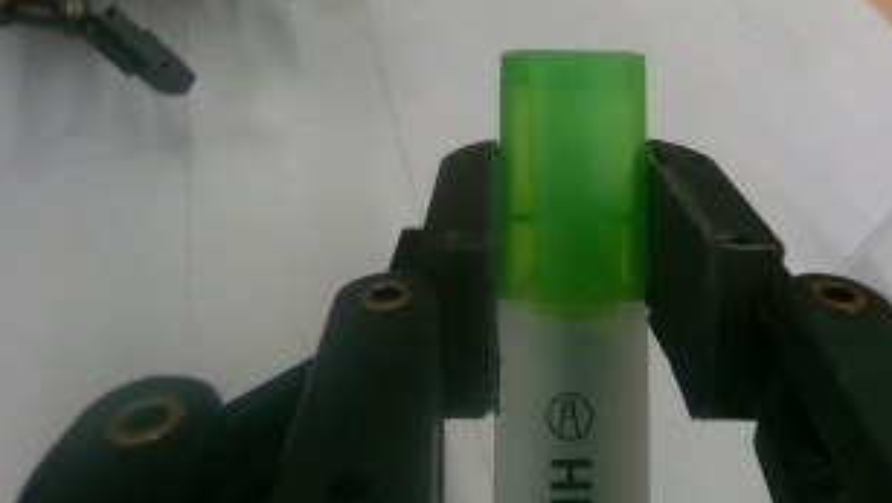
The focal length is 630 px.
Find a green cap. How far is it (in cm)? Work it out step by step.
Location: (570, 91)
Edge pixels: (501, 183), (643, 183)
Apparent size = 643 - 501 = 142 px
True size ≈ 2.2 cm
Depth = focal length * true size / apparent size = 630 * 2.2 / 142 = 9.8 cm
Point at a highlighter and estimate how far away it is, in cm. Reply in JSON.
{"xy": [570, 309], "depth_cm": 9.4}
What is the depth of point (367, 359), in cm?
6.2
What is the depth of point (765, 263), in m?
0.074
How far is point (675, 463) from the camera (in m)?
0.209
